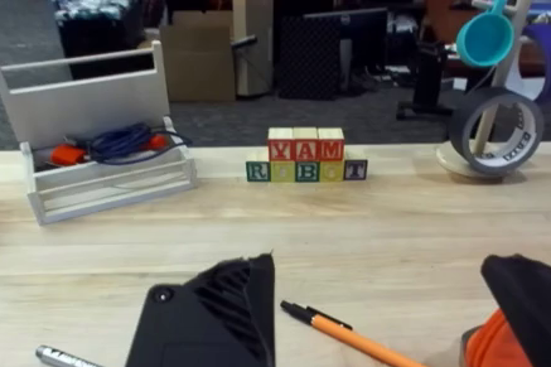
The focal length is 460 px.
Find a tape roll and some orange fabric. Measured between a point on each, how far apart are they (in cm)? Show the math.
Tape roll: pixel (499, 162), depth ≈ 55.8 cm
Orange fabric: pixel (497, 358), depth ≈ 30.5 cm
Difference across the image ≈ 21.0 cm
Depth difference = 55.8 - 30.5 = 25.3 cm
Total distance = √(difference across the image² + depth difference²) = √(21.0² + 25.3²) = 32.9 cm
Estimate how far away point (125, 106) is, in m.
0.579
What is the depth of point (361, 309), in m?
0.401
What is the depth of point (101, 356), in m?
0.363
